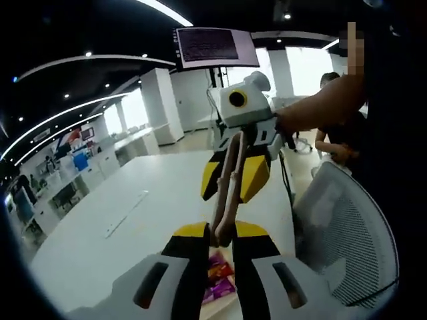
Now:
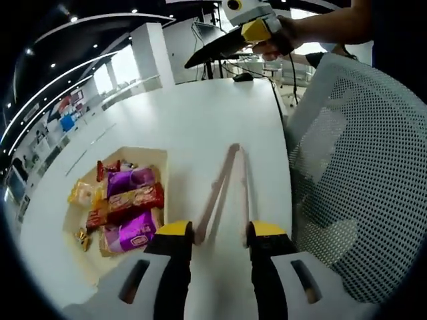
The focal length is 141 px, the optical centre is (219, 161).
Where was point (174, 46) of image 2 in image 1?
[181, 93]
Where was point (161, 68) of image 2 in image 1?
[169, 116]
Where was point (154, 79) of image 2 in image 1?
[164, 128]
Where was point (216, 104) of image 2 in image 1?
hidden
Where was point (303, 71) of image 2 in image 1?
hidden
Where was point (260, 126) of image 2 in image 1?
[277, 214]
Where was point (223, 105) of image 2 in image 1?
hidden
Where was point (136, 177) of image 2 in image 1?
[212, 260]
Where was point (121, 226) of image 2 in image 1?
[210, 287]
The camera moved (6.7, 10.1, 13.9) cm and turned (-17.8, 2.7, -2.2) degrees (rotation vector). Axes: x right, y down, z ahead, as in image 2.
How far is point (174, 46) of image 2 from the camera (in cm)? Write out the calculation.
Match in image 1: (181, 93)
Lens distortion: too large to triangulate
Estimated depth ≈ 342.6 cm
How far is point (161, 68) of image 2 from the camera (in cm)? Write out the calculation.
Match in image 1: (169, 116)
Lens distortion: too large to triangulate
Estimated depth ≈ 321.3 cm
